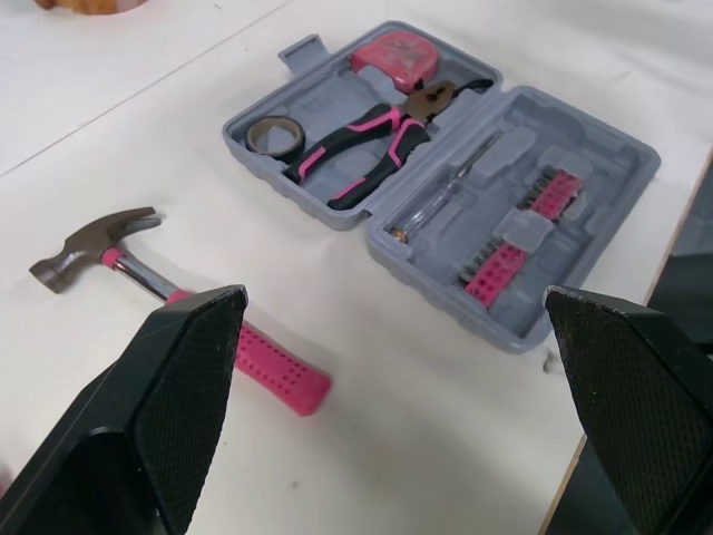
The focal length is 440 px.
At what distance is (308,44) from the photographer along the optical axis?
343 mm

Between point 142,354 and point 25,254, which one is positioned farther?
point 25,254

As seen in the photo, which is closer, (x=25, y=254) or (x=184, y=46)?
(x=25, y=254)

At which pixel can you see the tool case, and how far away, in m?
[606,155], 0.321 m

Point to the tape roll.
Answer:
[276, 135]

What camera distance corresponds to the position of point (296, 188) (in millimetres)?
281

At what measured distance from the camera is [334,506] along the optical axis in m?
0.20

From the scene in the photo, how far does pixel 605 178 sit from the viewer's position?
0.31m

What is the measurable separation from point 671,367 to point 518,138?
28.3cm

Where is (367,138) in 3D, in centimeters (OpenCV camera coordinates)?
(0.6, -9.0, 31.4)

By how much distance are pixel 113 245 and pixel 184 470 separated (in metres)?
0.23

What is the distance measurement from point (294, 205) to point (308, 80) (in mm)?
114

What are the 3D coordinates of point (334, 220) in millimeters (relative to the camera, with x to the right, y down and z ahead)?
(-15, -28, 276)

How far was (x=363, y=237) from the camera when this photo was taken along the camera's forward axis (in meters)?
0.28

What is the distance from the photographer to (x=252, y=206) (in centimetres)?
29.0

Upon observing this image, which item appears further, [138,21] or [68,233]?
[138,21]

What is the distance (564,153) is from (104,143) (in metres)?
0.33

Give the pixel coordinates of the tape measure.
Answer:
[390,54]

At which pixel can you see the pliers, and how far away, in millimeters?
(381,125), 317 millimeters

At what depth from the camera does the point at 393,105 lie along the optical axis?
0.34m

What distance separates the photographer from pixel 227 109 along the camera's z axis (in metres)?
0.34
